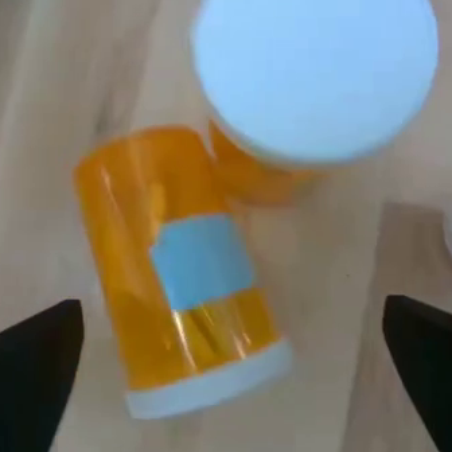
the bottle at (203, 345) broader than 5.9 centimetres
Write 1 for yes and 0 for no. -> 0
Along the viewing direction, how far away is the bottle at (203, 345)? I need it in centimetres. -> 9.9 centimetres
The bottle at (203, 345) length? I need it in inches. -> 2.6 inches
